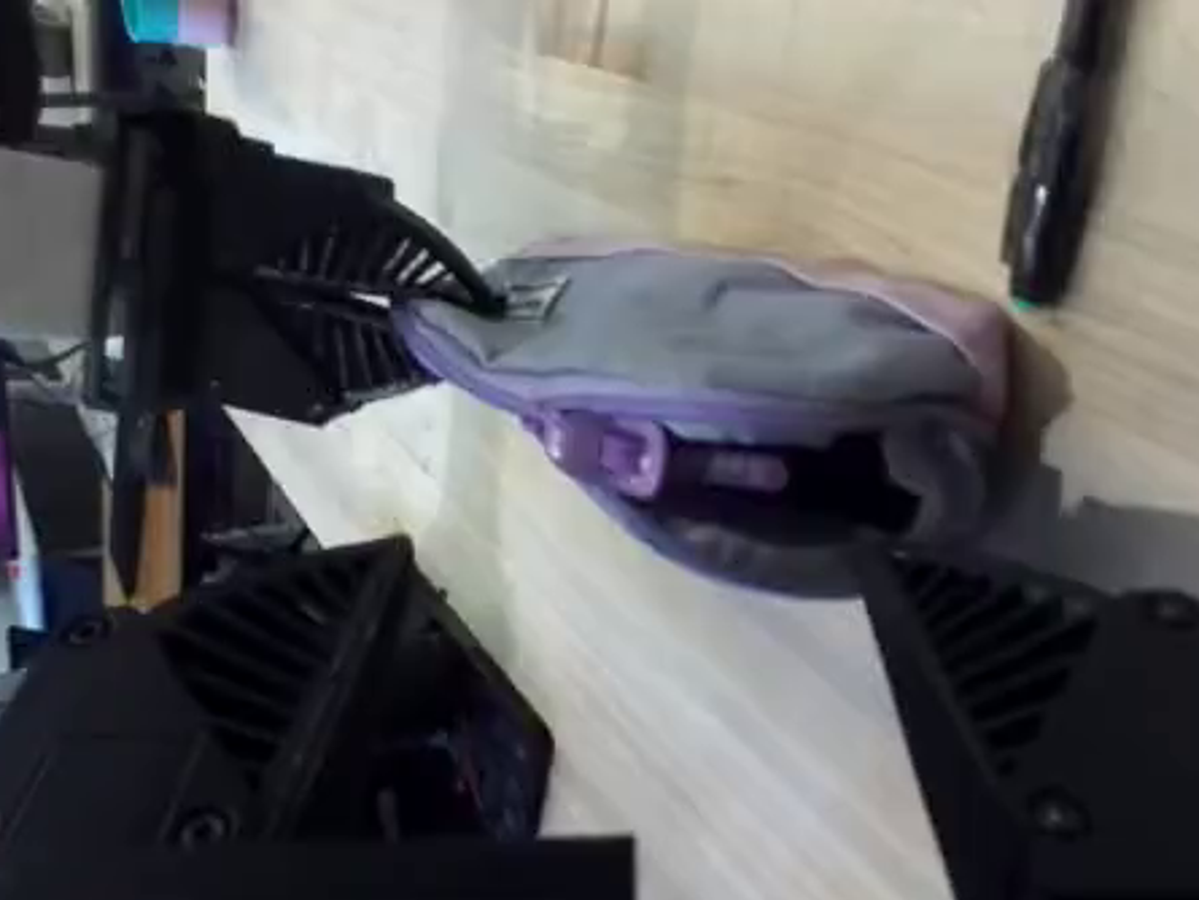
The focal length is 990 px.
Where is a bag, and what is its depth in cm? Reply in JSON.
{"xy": [744, 340], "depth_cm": 23.0}
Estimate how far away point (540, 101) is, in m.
0.419
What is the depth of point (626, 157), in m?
0.375
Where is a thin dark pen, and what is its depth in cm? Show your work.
Position in the image: (1052, 149)
Edge pixels: (1022, 141), (1104, 159)
Apparent span = √((1104 - 1022)² + (159 - 141)²) = 84 px
Real span ≈ 1.9 cm
Distance = focal length · real span / apparent span = 990 · 1.9 / 84 = 22.4 cm
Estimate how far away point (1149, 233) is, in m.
0.221
